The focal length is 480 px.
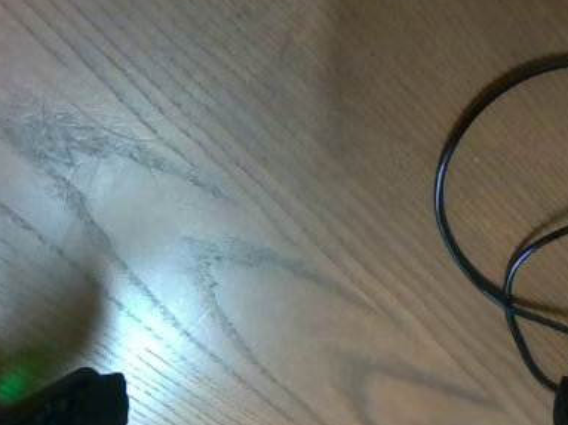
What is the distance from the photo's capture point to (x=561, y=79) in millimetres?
230

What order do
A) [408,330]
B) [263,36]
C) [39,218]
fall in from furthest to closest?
[408,330]
[39,218]
[263,36]

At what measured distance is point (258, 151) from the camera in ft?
0.79

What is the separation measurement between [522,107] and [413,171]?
0.07 meters

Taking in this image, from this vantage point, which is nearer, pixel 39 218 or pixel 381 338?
pixel 39 218

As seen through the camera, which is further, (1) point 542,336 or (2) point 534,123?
(1) point 542,336

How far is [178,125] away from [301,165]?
0.202 ft

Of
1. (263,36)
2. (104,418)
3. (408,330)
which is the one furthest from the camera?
(408,330)

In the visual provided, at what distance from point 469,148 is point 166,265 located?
0.555 ft

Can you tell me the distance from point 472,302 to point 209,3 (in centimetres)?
20.9

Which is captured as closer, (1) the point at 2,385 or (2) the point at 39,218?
(2) the point at 39,218

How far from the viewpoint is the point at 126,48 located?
0.747ft

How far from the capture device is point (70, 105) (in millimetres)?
235

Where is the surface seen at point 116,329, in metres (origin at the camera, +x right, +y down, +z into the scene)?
(-0.090, 0.064, 0.272)

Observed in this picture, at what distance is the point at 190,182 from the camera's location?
0.25m

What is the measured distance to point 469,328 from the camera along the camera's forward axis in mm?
274

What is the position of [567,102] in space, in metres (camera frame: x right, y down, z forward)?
(0.146, -0.057, 0.234)

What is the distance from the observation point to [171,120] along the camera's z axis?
0.779 feet

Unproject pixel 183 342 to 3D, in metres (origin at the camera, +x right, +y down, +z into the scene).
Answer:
(-0.055, 0.073, 0.275)

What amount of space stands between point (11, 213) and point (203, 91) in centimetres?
11.3

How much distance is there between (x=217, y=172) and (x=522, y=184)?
0.529 feet

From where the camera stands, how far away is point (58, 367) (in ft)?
0.92

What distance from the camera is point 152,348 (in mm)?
276
